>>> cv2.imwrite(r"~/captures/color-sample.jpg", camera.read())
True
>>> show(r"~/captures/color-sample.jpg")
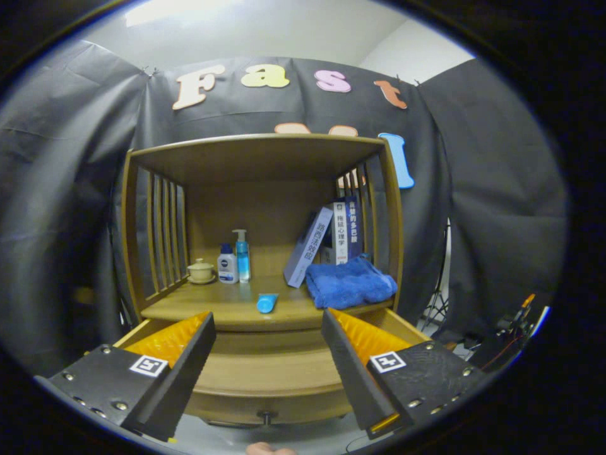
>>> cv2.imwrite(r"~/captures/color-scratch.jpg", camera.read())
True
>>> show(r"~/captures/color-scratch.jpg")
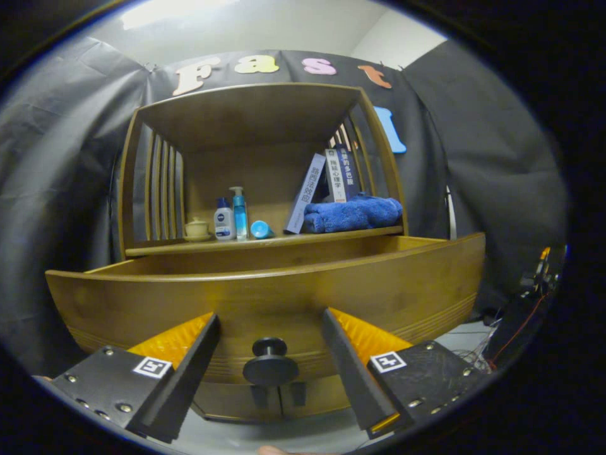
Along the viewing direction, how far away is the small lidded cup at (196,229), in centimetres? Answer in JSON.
{"result_cm": 52.9}
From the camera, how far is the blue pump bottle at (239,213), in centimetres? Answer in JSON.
{"result_cm": 59.4}
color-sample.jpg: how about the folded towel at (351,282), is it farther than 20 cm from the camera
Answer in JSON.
{"result": true}
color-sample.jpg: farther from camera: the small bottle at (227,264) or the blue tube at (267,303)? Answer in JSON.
{"result": "small bottle"}
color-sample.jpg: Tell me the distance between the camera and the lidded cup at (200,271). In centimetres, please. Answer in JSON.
{"result_cm": 53.7}
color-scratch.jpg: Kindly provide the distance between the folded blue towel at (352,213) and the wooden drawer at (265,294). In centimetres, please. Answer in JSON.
{"result_cm": 25.7}
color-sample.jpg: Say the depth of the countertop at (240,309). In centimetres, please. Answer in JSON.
{"result_cm": 38.3}
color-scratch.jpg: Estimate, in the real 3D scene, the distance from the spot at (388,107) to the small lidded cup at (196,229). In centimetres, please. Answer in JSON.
{"result_cm": 109.3}
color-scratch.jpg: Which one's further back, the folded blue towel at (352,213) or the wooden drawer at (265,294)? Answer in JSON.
{"result": "folded blue towel"}
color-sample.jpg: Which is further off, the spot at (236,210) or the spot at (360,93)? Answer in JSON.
{"result": "spot at (360,93)"}
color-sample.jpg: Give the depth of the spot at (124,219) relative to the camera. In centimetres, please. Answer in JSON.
{"result_cm": 30.6}
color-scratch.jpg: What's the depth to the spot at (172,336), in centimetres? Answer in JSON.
{"result_cm": 8.8}
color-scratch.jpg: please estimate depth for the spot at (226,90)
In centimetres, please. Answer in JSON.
{"result_cm": 37.3}
